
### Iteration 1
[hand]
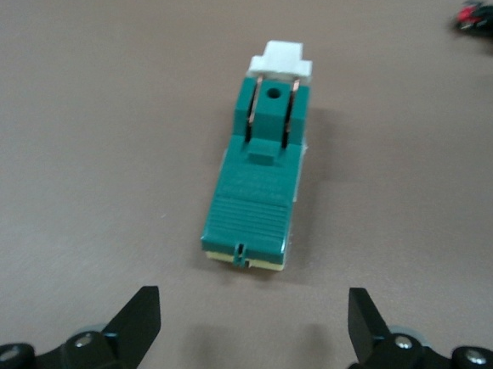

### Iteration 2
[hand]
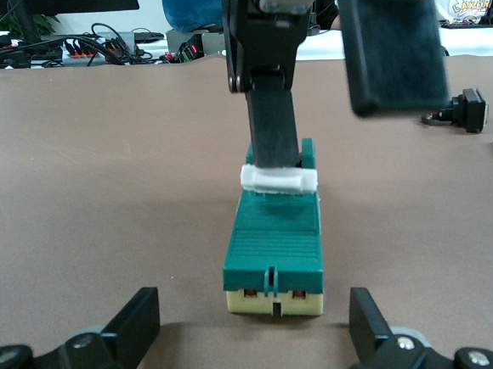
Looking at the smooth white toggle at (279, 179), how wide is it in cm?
Maybe 1.3 centimetres.
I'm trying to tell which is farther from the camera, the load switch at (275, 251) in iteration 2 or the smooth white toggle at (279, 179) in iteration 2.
It would be the smooth white toggle.
